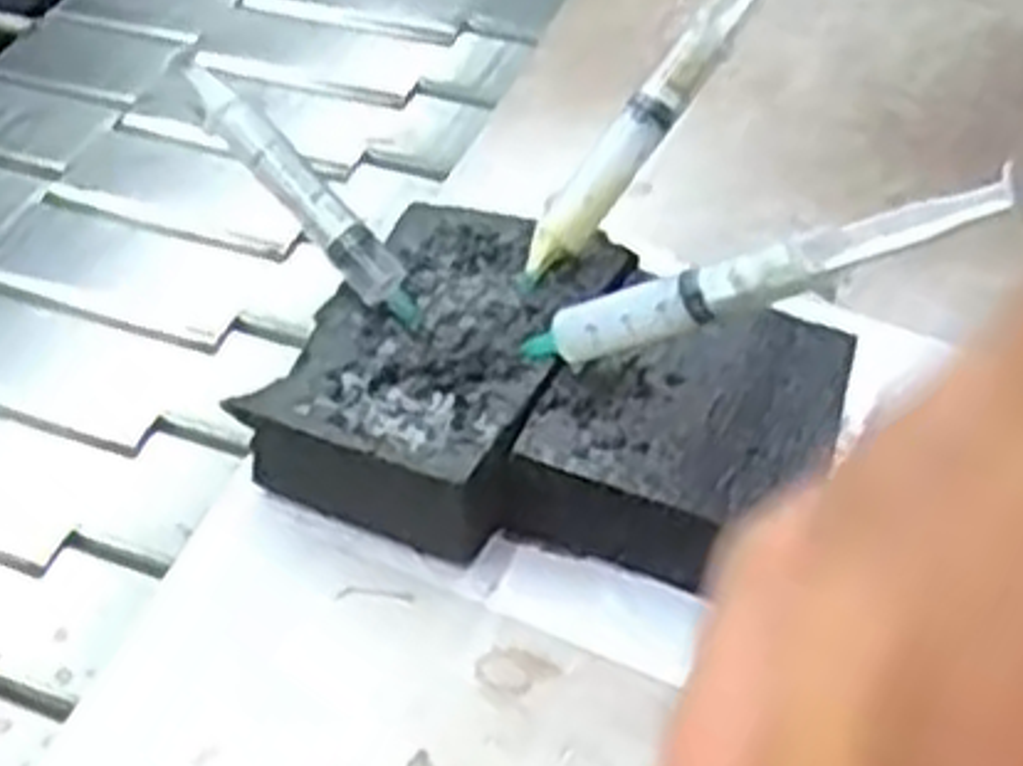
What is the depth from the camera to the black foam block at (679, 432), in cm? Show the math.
Edge pixels: (512, 450), (832, 448)
True span parallel to the image plane ≈ 9.7 cm
Span in the image = √((832 - 512)² + (450 - 448)²) = 320 px
Focal length ≈ 1530 px
Distance = focal length × true span / span in the image = 1530 × 9.7 / 320 = 46.4 cm
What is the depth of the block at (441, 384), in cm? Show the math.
Edge pixels: (509, 215), (344, 521)
True span parallel to the image plane ≈ 11.1 cm
Span in the image = √((509 - 344)² + (521 - 215)²) = 348 px
Distance = focal length × true span / span in the image = 1530 × 11.1 / 348 = 48.8 cm
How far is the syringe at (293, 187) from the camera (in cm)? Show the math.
Edge pixels: (177, 55), (418, 322)
True span parallel to the image plane ≈ 11.8 cm
Span in the image = √((418 - 177)² + (322 - 55)²) = 360 px
Distance = focal length × true span / span in the image = 1530 × 11.8 / 360 = 50.1 cm
